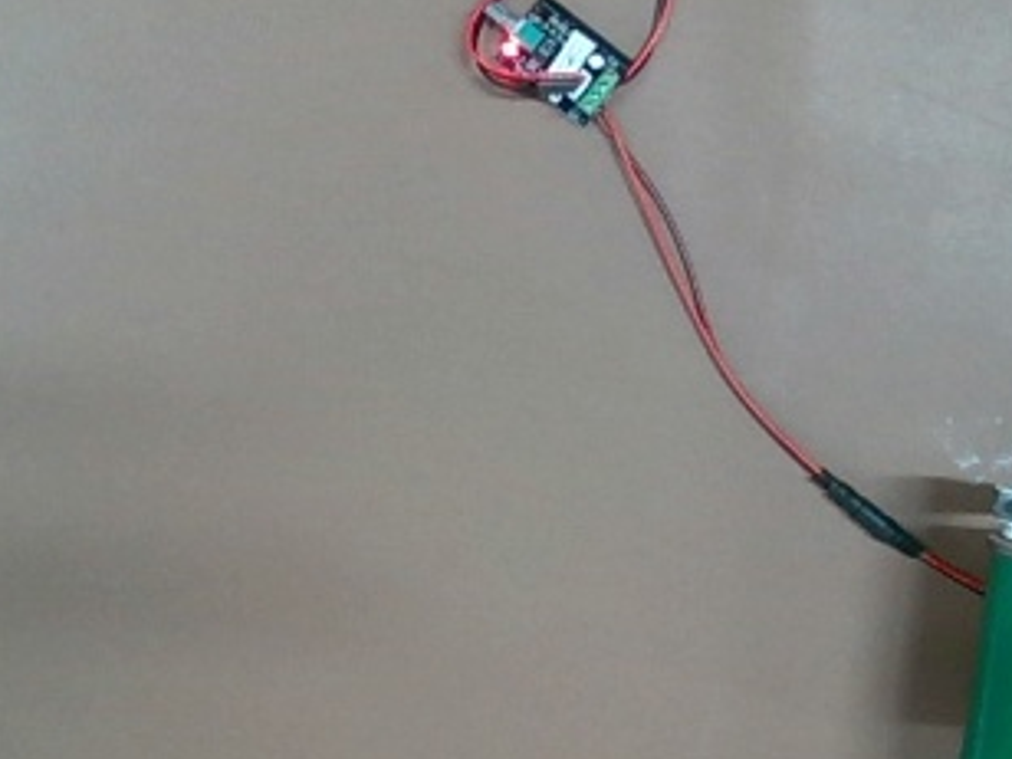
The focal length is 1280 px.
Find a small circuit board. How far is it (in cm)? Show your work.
Position in the image: (553, 41)
Endpoints: (520, 24), (609, 97)
Size in pixels = sqrt((609 - 520)^2 + (97 - 24)^2) = 115 px
Real size ≈ 4.9 cm
Depth = focal length * real size / size in pixels = 1280 * 4.9 / 115 = 54.5 cm
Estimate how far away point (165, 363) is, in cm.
57.9
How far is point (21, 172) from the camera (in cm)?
56.6
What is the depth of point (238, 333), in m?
0.576
